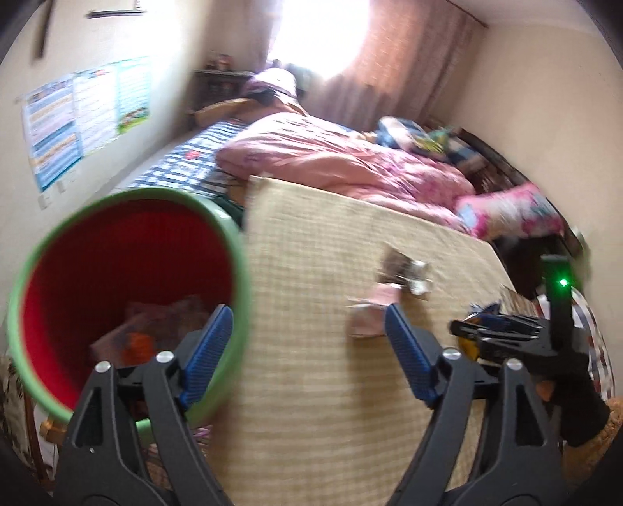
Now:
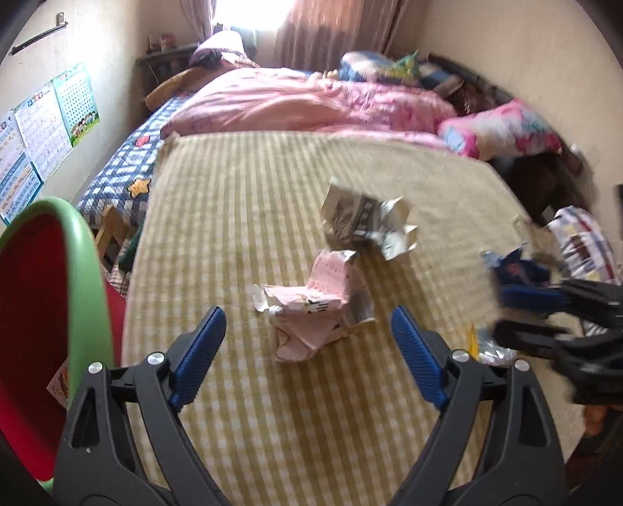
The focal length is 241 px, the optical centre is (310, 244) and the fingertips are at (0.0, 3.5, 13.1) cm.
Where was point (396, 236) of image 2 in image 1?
[420, 282]
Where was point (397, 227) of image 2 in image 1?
[421, 278]
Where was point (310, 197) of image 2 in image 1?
[370, 251]
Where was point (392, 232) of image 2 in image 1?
[418, 280]
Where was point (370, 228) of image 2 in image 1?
[405, 276]
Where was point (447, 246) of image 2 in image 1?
[447, 297]
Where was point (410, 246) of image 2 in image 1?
[428, 290]
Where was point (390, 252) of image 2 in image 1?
[415, 291]
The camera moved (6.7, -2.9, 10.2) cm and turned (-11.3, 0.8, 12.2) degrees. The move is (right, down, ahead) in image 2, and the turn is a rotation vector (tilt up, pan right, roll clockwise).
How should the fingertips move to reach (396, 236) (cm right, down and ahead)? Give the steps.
In image 1: (420, 282)
Lens distortion: small
Corrected for the turn = (420, 282) rotated by (11.3, -0.8, -12.2) degrees = (416, 211)
Disparity in y = 211 - 236 = -25 px
Pixels from centre = 211 - 244 = -33 px
Depth = (focal length × move down - pixels from centre × move ahead) / disparity = (241 × (-2.9) - (-33) × 10.2) / (-25) = (-698.9 - (-336.6)) / (-25) = -362.3 / (-25) = 14.5 cm
Right of the camera ≈ 5.4 cm
Down from the camera ≈ -0.5 cm
From the fingertips = (right, down, depth) - fingertips = (5.4, -0.5, 14.5) - (0.0, 3.5, 13.1) = (5.4, -4.0, 1.4) cm
Is that point where the fingertips would close? no
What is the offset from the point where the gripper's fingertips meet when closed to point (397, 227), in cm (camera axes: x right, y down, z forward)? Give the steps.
In image 1: (421, 278)
Lens distortion: too large to triangulate
Depth by eye ≈ 15.6 cm
Right of the camera ≈ 5.9 cm
Down from the camera ≈ -1.1 cm
From the fingertips = (right, down, depth) - fingertips = (5.9, -1.1, 15.6) - (0.0, 3.5, 13.1) = (5.9, -4.6, 2.5) cm
Is that point where the fingertips would close? no
